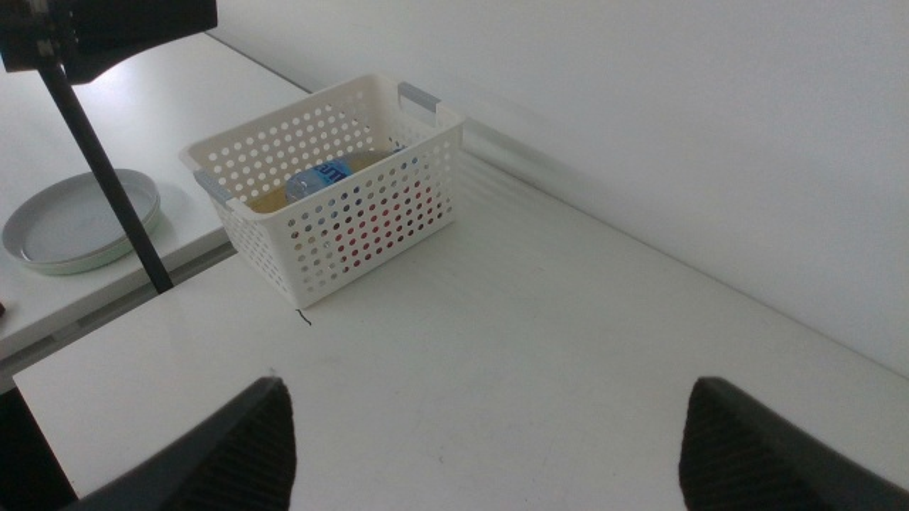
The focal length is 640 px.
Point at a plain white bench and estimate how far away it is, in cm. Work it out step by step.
Location: (540, 354)
Endpoints: (88, 334), (820, 334)
Apparent size = 820 - 88 = 732 px
True size: about 76.2 cm
Distance from the camera = focal length * true size / apparent size = 640 * 76.2 / 732 = 66.6 cm
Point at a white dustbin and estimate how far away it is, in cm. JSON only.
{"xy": [361, 213], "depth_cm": 67.1}
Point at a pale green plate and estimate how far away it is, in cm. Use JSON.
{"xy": [78, 220], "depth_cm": 79.1}
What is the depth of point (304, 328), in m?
0.683
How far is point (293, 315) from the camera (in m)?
0.698
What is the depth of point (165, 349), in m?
0.672
